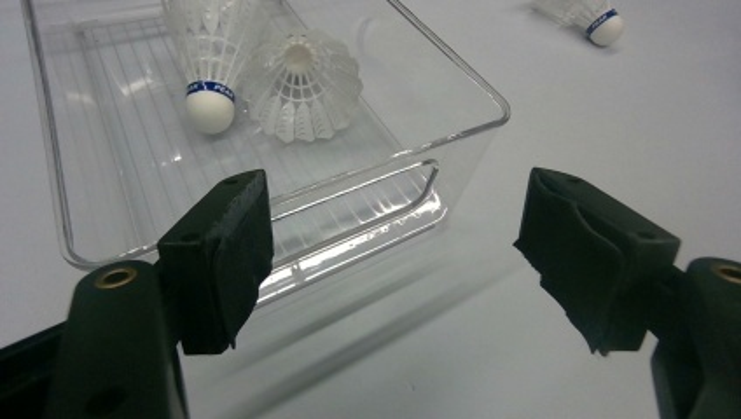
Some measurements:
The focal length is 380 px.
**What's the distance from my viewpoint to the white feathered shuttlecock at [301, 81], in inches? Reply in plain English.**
The white feathered shuttlecock at [301, 81] appears at a camera distance of 9.6 inches.

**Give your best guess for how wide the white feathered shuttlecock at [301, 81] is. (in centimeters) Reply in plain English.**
The span of the white feathered shuttlecock at [301, 81] from edge to edge is 6.6 centimeters.

